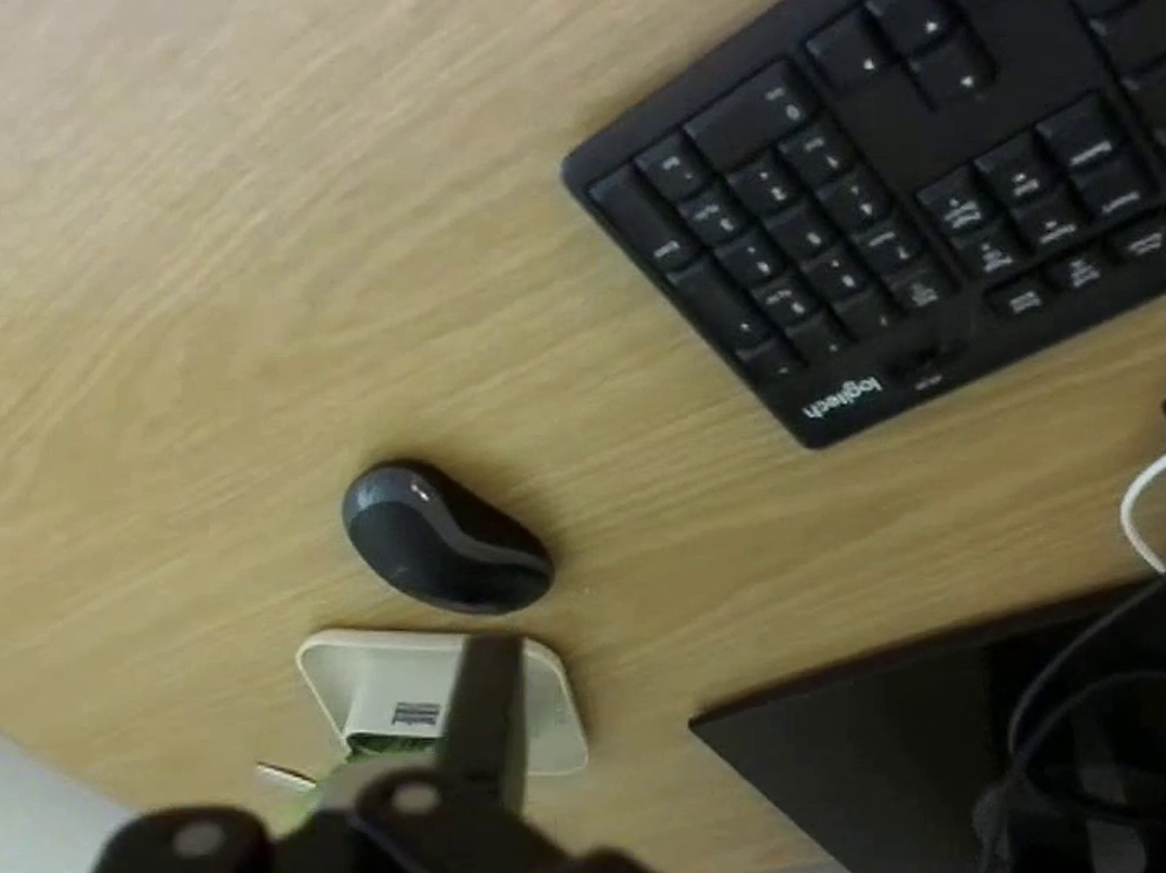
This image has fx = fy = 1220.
the black mouse length estimate:
9.7 centimeters
spatial distance the black keyboard seen at column 1033, row 112 to the black mouse seen at column 444, row 535:
28.5 centimeters
the black mouse width:
5.4 centimeters
the black mouse distance to camera:
51.6 centimeters
